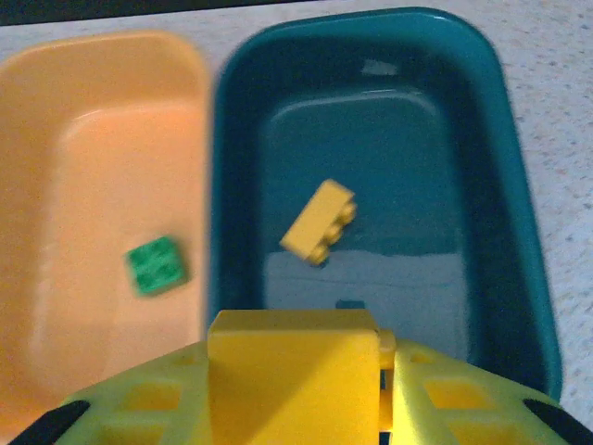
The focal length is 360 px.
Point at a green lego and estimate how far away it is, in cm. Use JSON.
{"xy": [156, 265], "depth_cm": 24.2}
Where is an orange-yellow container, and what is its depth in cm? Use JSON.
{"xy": [93, 120], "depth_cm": 29.5}
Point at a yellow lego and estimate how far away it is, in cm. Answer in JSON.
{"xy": [289, 357], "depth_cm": 7.4}
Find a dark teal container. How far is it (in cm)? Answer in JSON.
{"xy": [519, 185], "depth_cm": 18.2}
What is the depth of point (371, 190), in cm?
25.4
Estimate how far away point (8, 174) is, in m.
0.271
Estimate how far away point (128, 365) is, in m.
0.244
